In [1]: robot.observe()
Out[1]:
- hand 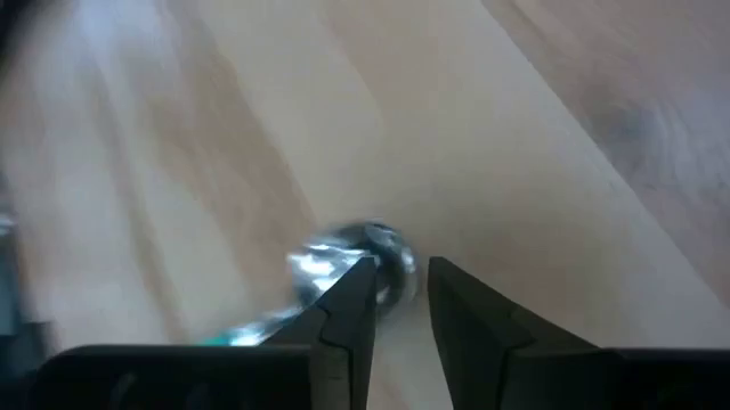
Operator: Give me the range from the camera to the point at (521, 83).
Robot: It's 107 millimetres away.
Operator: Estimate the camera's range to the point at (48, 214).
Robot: 237 millimetres from the camera.
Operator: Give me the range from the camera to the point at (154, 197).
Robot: Somewhere near 186 millimetres.
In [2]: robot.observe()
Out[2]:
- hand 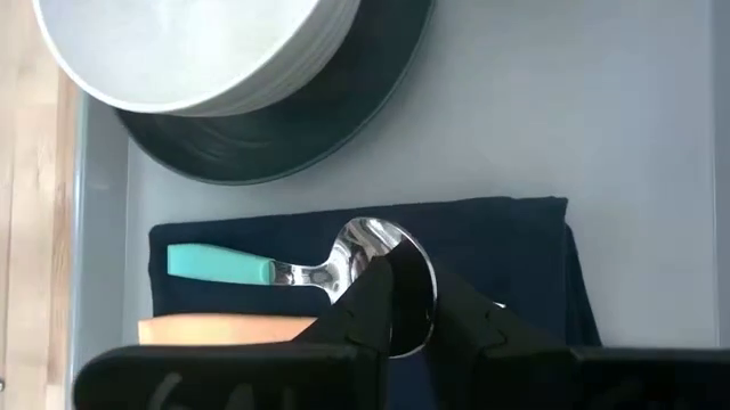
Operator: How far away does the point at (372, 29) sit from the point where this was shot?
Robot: 186 millimetres from the camera.
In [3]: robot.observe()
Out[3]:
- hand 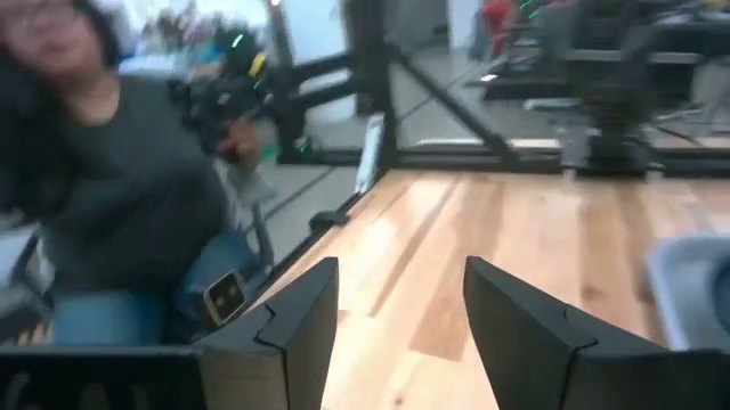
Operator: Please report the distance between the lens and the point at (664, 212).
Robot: It's about 458 millimetres away.
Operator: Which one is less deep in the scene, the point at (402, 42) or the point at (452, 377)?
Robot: The point at (452, 377), it seems.
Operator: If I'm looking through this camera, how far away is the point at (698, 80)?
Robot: 361 millimetres.
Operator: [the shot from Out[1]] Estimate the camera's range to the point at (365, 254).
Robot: It's 118 millimetres away.
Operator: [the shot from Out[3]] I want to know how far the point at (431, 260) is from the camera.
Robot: 436 millimetres from the camera.
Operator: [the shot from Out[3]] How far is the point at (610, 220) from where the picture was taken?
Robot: The point at (610, 220) sits about 457 millimetres away.
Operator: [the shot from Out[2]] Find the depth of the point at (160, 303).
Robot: Depth: 222 millimetres.
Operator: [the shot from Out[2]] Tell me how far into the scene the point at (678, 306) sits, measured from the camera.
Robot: I'd estimate 155 millimetres.
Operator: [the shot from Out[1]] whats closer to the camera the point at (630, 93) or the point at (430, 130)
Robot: The point at (630, 93) is the nearer one.
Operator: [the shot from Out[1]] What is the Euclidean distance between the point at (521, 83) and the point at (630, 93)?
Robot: About 27 millimetres apart.
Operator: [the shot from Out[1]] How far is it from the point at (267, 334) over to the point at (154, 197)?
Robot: I get 96 millimetres.
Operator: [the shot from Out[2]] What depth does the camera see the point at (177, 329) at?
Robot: 208 millimetres from the camera.
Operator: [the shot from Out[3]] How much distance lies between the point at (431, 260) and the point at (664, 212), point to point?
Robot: About 302 millimetres.
